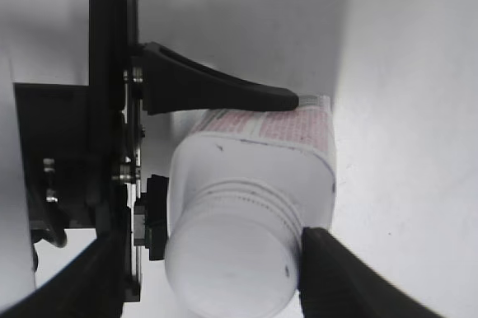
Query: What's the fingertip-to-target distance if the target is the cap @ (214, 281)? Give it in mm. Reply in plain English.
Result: About 7 mm.
